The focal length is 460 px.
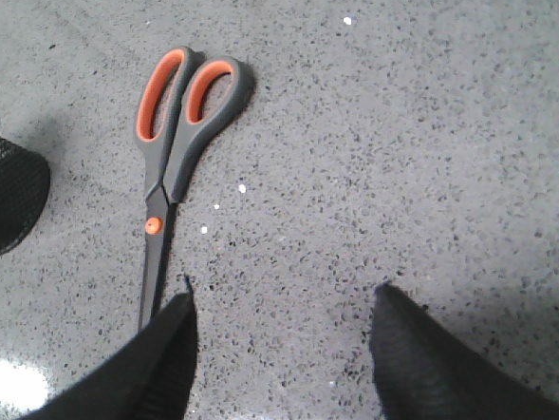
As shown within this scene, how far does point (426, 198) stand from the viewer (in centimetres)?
20.6

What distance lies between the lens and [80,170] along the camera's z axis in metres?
0.321

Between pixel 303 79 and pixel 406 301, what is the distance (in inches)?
7.27

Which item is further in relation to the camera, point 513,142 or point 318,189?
point 318,189

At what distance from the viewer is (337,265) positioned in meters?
0.214

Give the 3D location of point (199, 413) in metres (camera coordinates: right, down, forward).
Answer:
(-0.037, 0.094, 0.219)

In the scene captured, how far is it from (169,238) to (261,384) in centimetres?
9.7

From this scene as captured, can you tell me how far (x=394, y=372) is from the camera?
9.9 cm

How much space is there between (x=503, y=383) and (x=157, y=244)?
0.698 ft

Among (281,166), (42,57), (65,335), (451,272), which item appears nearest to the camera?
(451,272)

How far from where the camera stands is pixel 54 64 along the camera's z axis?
0.386 metres

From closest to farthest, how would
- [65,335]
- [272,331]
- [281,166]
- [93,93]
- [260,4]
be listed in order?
[272,331] → [281,166] → [65,335] → [260,4] → [93,93]

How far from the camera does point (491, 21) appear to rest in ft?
0.728

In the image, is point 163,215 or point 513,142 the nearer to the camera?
point 513,142

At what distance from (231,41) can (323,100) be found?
3.52 inches

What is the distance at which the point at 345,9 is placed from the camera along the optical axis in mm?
266

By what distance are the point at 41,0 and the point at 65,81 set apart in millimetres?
129

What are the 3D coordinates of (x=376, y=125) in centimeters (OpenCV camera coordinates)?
(4.8, -4.2, 23.0)

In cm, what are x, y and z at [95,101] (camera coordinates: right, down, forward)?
(-13.4, -7.9, 34.2)

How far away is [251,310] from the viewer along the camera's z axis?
226 millimetres

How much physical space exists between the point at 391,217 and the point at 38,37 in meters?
0.367

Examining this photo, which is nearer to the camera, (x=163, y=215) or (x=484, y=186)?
(x=484, y=186)

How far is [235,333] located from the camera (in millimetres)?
225
